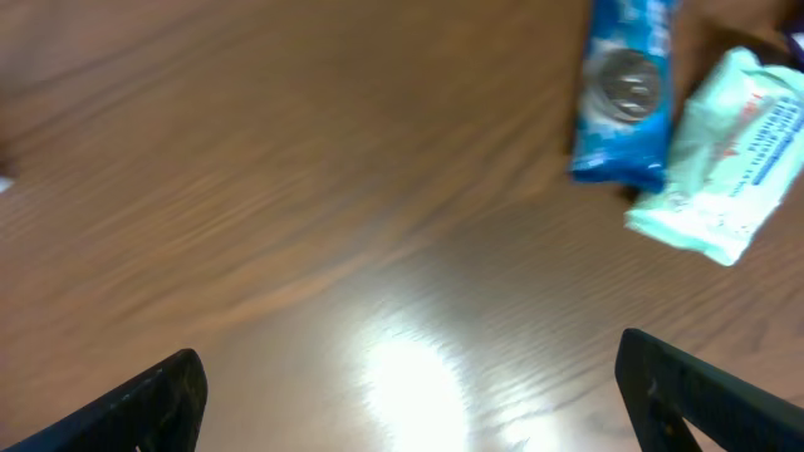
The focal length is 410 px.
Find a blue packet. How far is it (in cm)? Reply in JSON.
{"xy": [626, 98], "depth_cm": 24.6}
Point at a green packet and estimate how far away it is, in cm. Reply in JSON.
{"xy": [738, 142], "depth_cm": 24.2}
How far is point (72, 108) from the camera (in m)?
0.293
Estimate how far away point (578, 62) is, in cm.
26.3
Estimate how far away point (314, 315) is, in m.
0.312
